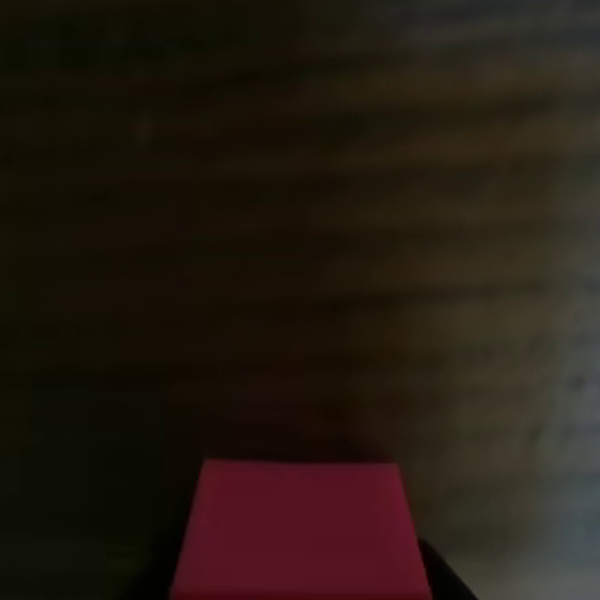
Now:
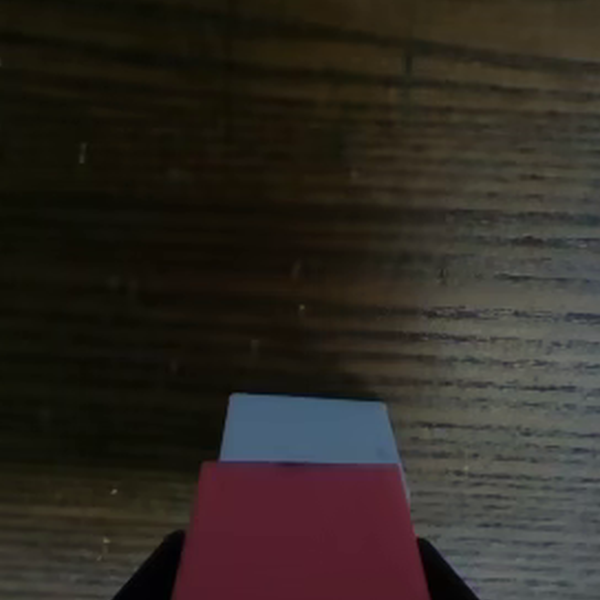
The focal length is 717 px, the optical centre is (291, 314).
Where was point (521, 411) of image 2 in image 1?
out of view
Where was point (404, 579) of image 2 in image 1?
on the gripper
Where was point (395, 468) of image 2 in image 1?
moved
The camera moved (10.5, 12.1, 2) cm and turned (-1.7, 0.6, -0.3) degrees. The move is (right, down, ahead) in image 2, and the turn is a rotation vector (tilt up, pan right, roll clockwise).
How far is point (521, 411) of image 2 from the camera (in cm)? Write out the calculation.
In image 1: out of view, so can't triangulate
Depth by eye: about 12.0 cm
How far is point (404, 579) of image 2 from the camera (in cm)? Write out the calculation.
In image 1: it moves with the camera, so can't triangulate
Depth by eye: about 7.6 cm
